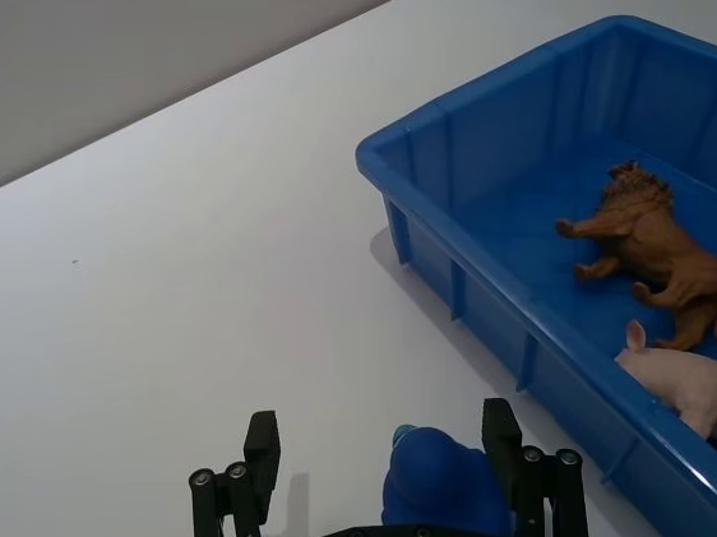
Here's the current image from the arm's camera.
sensor-to-pink doll at pixel column 707, row 392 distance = 0.176 m.
excess range of the spot at pixel column 473, row 507 relative to the spot at pixel column 392, row 536 = 0.033 m.
depth at the box at pixel column 479, row 121 = 0.257 m.
farther item, the spot at pixel column 542, row 413 vs the spot at pixel column 715, row 248 = The spot at pixel column 715, row 248.
the spot at pixel column 584, row 476 distance from lens = 0.196 m.
the spot at pixel column 115, row 524 depth value = 0.217 m.
